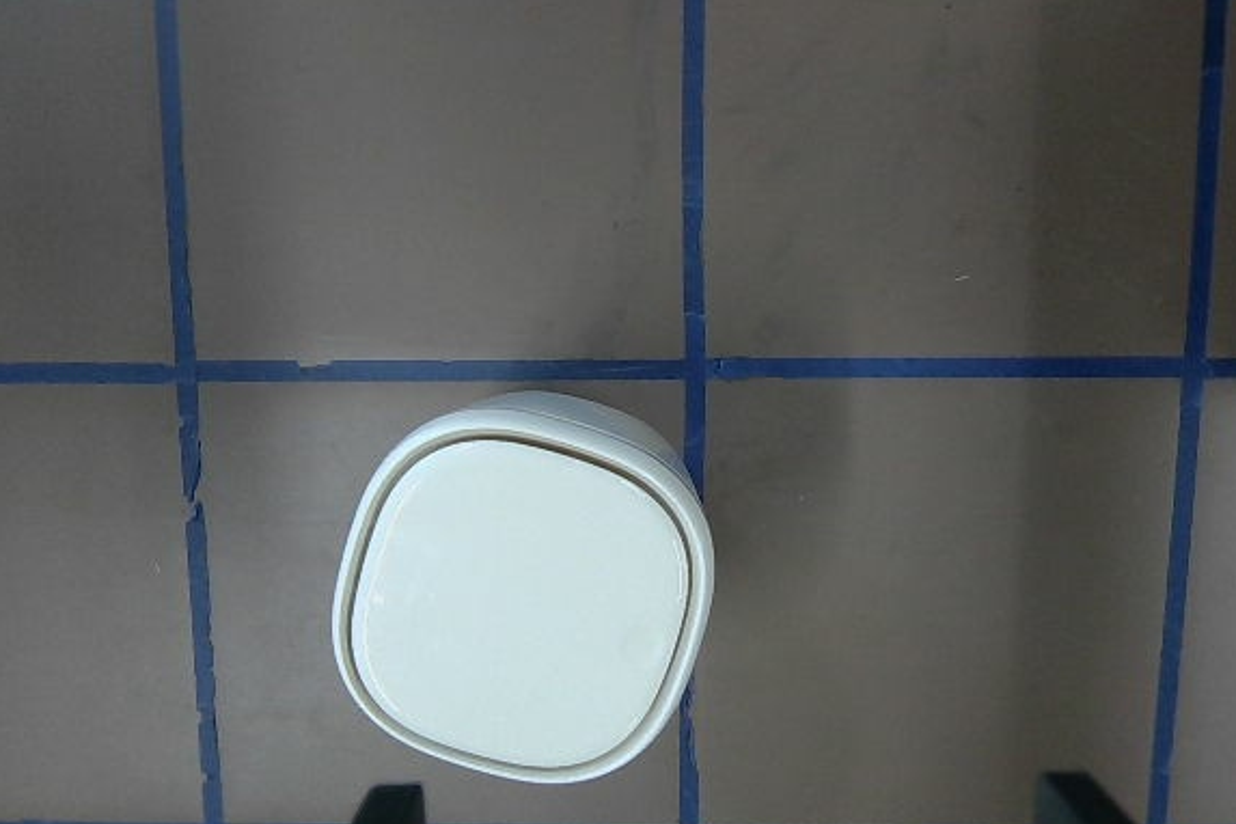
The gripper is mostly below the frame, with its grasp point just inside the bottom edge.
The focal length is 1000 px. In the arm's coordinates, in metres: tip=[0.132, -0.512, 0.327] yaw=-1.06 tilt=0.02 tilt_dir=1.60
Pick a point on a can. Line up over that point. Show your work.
Can: at (527, 607)
Spot straight below the gripper: (697, 559)
Gap right in the image ≈ -0.061 m
Gap up in the image ≈ -0.016 m
Image right, in the arm's axes = (cos(yaw), sin(yaw)) = (cos(-1.06), sin(-1.06)) = (0.489, -0.872)
Image up, in the arm's axes = (-sin(yaw), cos(yaw)) = (0.872, 0.489)
Move = gap right × image right + gap up × image up = -0.061 × (0.489, -0.872) + (-0.016) × (0.872, 0.489) = (-0.044, 0.045) m
New position = tip + move = (0.132, -0.512) + (-0.044, 0.045) = (0.088, -0.467) m
Distance to move = √((-0.044)² + 0.045²) = 0.063 m
Lined up already (within 0.02 m)? 0.063 ≥ 0.02, so no
